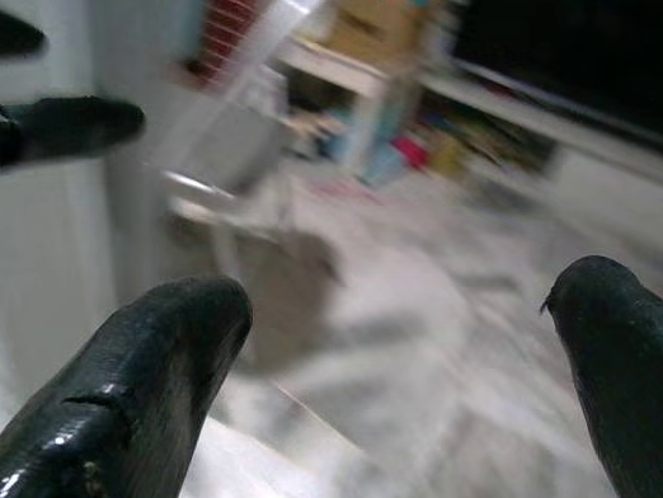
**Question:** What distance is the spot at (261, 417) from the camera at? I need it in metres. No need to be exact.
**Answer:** It's about 1.01 metres away.

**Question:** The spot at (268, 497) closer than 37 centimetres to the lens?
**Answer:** no

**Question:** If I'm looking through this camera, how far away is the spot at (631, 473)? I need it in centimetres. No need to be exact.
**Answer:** Estimated at 7 centimetres.

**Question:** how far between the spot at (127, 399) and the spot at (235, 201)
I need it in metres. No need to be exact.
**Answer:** Around 0.88 metres, point to point.

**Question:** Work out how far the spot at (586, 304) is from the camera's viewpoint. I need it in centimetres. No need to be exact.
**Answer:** Its depth is about 9 centimetres.

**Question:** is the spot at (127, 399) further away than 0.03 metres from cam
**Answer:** yes

